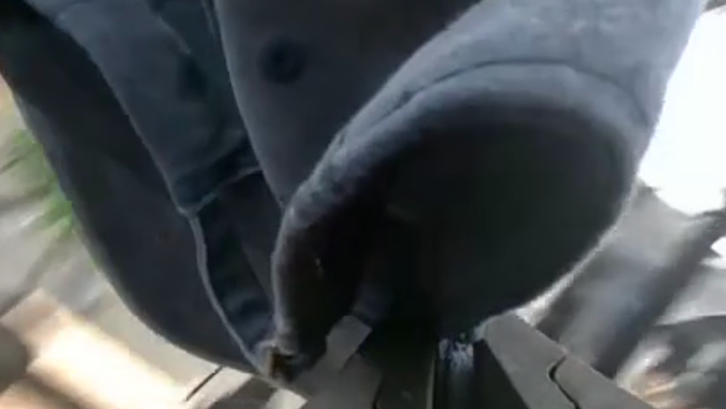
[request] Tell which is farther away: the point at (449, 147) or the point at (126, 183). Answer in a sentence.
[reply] The point at (126, 183) is further.
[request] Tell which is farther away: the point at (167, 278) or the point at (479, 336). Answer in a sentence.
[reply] The point at (167, 278) is further.
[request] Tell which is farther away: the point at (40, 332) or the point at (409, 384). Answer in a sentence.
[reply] The point at (40, 332) is further.
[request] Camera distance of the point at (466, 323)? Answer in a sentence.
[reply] The camera is 9.0 cm from the point at (466, 323).
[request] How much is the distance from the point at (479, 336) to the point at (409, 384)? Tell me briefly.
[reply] Roughly 2.1 cm.
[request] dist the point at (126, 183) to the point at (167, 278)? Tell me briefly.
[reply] Around 3.0 cm.
